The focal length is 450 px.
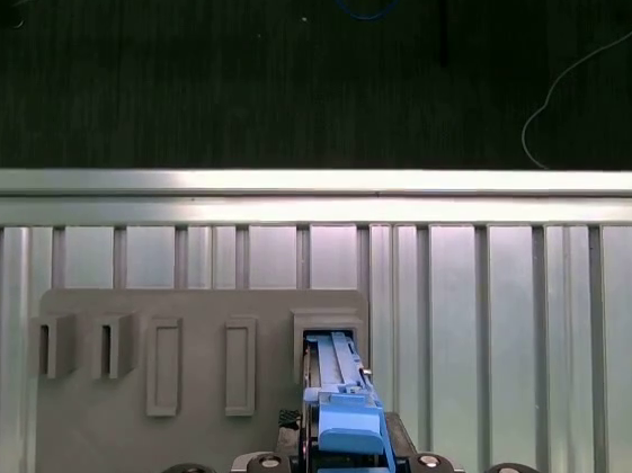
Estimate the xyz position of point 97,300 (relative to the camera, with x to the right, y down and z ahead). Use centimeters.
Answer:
(-13.7, 4.0, 27.8)

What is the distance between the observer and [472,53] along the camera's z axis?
1145 millimetres

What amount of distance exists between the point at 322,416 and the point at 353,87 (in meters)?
1.084

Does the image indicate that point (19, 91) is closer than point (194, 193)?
No

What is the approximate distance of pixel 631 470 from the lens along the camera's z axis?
298mm

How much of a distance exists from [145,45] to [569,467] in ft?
3.859

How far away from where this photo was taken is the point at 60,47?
108.5cm

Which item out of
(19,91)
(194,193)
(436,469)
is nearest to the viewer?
(436,469)

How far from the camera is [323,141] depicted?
1107 mm

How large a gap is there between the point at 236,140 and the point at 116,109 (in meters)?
0.302

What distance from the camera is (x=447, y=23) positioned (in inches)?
45.08

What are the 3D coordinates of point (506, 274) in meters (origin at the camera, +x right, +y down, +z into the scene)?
(0.129, 0.026, 0.300)

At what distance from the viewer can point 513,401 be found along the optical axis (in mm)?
297

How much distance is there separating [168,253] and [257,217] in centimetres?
6.2

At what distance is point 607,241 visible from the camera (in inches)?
11.93

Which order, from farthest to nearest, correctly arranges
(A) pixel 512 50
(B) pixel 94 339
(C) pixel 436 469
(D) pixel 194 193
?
(A) pixel 512 50 > (D) pixel 194 193 > (B) pixel 94 339 > (C) pixel 436 469

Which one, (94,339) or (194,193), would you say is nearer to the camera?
(94,339)

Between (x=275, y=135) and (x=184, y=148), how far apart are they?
225 millimetres

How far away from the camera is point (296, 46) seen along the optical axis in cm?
111.7

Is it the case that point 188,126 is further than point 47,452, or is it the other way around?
point 188,126

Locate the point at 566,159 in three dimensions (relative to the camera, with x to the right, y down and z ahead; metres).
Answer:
(0.647, -0.200, 1.145)

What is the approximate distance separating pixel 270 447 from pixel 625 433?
0.783 ft

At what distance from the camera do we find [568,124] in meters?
1.152
